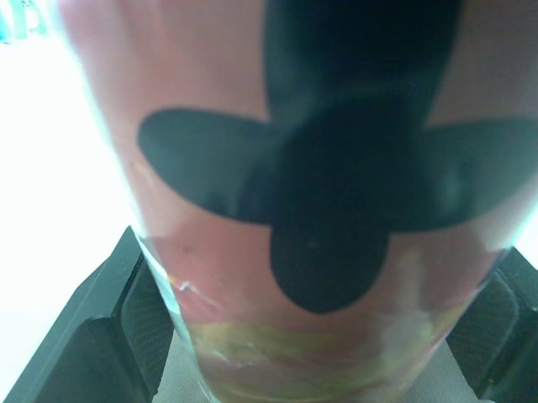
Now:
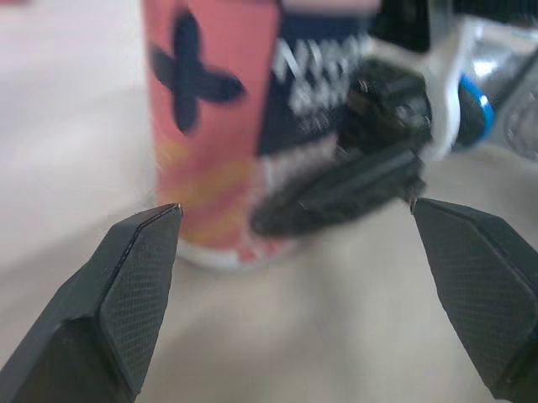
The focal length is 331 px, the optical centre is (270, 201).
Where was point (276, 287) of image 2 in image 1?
out of view
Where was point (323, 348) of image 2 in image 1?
out of view
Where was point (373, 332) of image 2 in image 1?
out of view
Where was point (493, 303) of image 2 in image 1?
on the gripper
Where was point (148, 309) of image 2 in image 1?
on the gripper
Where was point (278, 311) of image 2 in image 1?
out of view
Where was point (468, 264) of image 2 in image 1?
on the gripper
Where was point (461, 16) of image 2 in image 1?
out of view
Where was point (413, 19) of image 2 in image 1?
out of view
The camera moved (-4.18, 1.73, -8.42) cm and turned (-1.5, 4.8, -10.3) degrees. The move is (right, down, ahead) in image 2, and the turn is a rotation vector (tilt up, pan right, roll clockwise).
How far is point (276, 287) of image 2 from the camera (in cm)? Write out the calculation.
Match in image 1: out of view, so can't triangulate
Depth by eye ≈ 15.0 cm
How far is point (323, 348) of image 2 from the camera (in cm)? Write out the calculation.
Match in image 1: out of view, so can't triangulate
Depth by eye ≈ 13.0 cm
